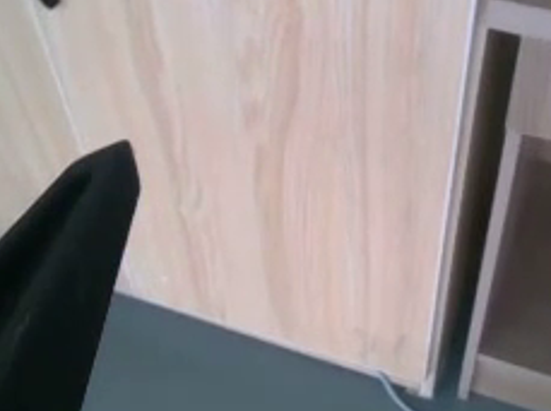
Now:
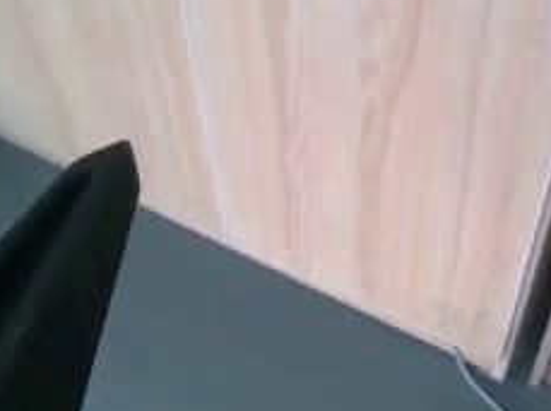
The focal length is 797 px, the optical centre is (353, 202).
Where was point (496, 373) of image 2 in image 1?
[424, 392]
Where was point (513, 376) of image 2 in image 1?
[441, 392]
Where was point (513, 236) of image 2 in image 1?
[421, 262]
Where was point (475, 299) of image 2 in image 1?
[392, 324]
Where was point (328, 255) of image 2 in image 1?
[239, 298]
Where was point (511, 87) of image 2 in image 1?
[398, 119]
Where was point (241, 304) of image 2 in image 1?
[157, 356]
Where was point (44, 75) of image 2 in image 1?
out of view
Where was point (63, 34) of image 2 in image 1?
out of view
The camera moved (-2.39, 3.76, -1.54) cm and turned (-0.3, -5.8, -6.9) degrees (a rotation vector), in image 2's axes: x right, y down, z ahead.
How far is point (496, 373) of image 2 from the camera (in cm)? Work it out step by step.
Match in image 1: (424, 392)
Lens distortion: small
With the camera's turn undone = (424, 392) rotated by (0.3, 5.8, 6.9) degrees = (482, 402)
Disparity in y = 402 - 373 = 29 px
Pixels from centre = 402 - 202 = 200 px
Depth = (focal length * move down - pixels from centre * move ahead) / disparity = (797 * 3.76 - 200 * (-1.54)) / 29 = (2996.72 - (-308)) / 29 = 3304.72 / 29 = 114.0 cm
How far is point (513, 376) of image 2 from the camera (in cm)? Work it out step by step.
Match in image 1: (441, 392)
Lens distortion: small
With the camera's turn undone = (441, 392) rotated by (0.3, 5.8, 6.9) degrees = (500, 405)
Disparity in y = 405 - 376 = 29 px
Pixels from centre = 405 - 202 = 203 px
Depth = (focal length * move down - pixels from centre * move ahead) / disparity = (797 * 3.76 - 203 * (-1.54)) / 29 = (2996.72 - (-312.62)) / 29 = 3309.34 / 29 = 114.1 cm
